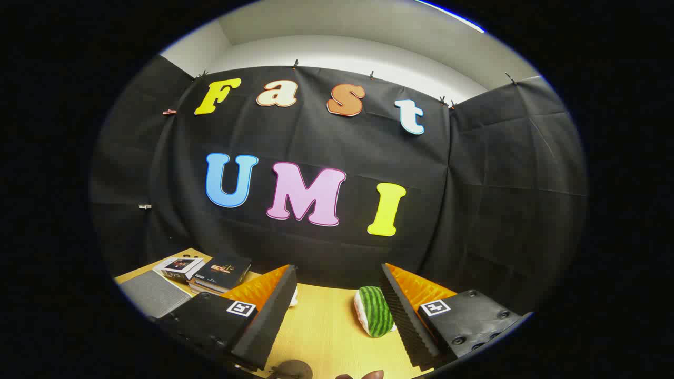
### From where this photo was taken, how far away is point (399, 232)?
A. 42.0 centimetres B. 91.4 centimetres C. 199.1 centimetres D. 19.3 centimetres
B. 91.4 centimetres

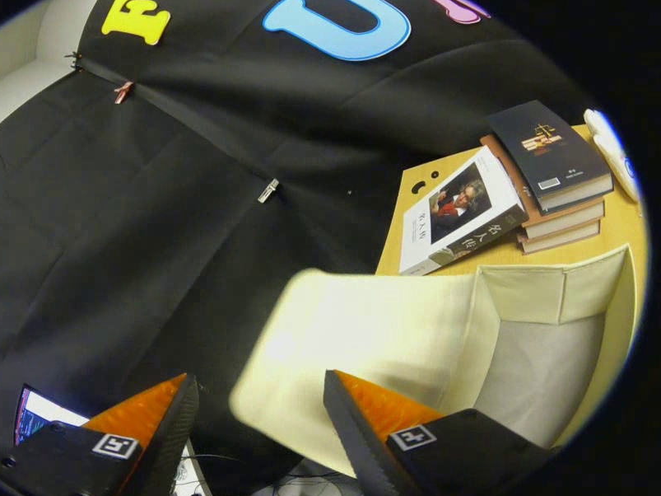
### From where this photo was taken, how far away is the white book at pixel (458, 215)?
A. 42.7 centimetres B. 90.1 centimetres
A. 42.7 centimetres

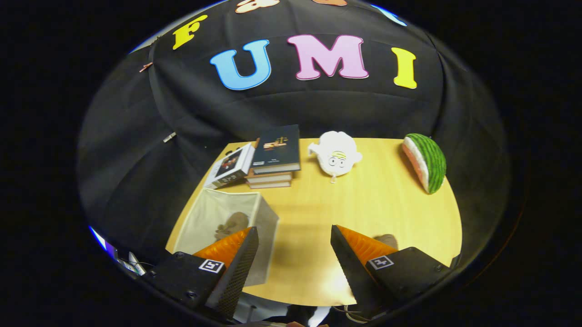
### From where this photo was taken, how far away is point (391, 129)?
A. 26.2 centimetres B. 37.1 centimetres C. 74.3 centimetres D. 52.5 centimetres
C. 74.3 centimetres

